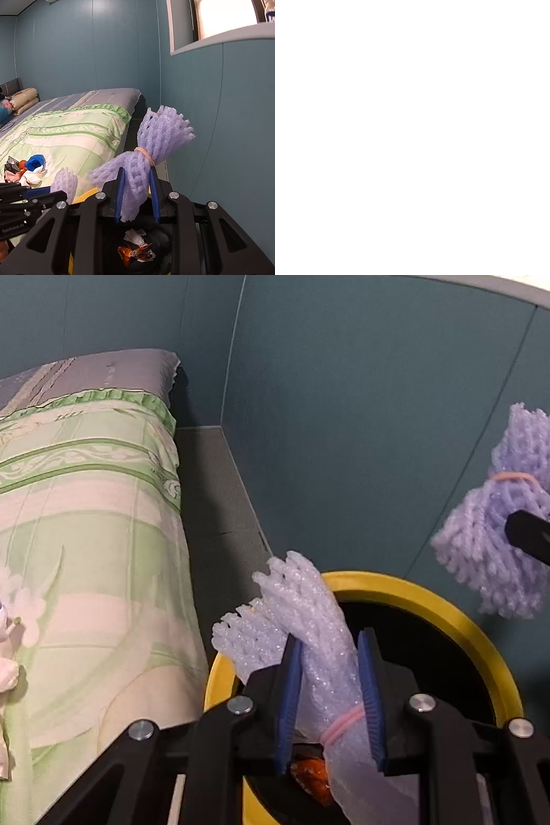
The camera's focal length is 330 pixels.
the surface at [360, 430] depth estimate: 53 centimetres.
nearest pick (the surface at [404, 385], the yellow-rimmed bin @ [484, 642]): The yellow-rimmed bin @ [484, 642].
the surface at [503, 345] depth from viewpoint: 24 centimetres.
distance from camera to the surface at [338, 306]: 52 centimetres.
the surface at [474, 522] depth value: 12 centimetres.
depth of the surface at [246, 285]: 114 centimetres.
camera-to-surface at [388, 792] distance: 7 centimetres.
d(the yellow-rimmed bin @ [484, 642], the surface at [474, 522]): 20 centimetres.
